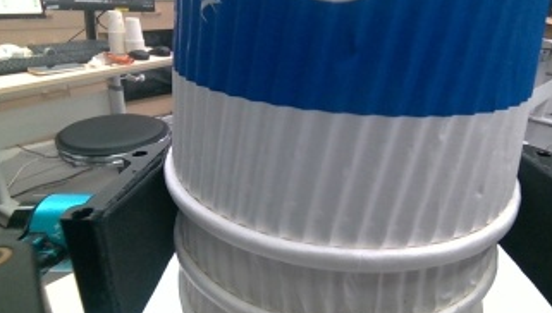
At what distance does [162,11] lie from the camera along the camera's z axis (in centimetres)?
255.5

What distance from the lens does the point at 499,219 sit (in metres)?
0.059

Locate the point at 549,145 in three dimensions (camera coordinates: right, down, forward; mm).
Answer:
(1895, -77, 2443)

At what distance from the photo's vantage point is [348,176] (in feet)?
0.162

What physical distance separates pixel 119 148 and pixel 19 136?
33.85 inches

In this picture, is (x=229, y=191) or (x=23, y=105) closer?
(x=229, y=191)

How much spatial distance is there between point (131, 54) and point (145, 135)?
583 mm

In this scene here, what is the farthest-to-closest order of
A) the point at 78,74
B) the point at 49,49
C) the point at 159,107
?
1. the point at 159,107
2. the point at 49,49
3. the point at 78,74

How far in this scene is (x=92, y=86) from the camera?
1763 mm

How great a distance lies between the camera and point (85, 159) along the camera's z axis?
104.3cm

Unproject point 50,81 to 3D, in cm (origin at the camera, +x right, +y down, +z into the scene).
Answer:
(-71.2, -23.8, 122.7)

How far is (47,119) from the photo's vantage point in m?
1.675

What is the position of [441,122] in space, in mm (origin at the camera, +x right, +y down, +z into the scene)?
(22, -4, 47)

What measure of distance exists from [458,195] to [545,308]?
47.7 cm

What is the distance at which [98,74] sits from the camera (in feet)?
4.419

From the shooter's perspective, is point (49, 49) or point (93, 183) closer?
point (49, 49)

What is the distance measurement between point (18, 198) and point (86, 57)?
757mm

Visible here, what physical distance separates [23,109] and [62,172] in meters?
0.452

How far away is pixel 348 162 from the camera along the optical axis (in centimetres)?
4.9

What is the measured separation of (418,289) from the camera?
2.17 inches

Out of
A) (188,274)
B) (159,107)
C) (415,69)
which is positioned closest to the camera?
(415,69)

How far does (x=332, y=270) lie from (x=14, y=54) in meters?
1.694
